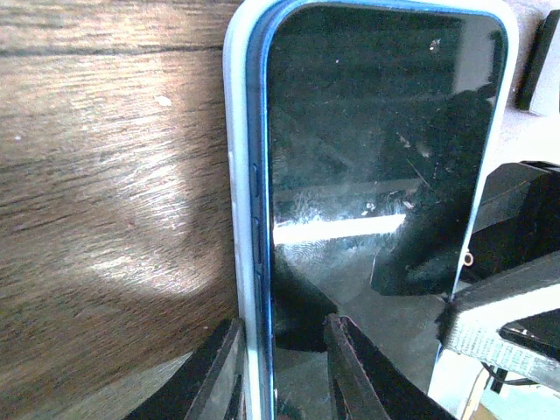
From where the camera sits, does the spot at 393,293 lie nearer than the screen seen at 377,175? no
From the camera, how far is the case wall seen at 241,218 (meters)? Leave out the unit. 0.083
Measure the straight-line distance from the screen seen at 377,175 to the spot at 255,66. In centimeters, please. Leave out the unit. 4.3
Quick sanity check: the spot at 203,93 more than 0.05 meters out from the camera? yes
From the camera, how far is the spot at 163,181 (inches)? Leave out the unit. 2.8
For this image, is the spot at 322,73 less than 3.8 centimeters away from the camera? no
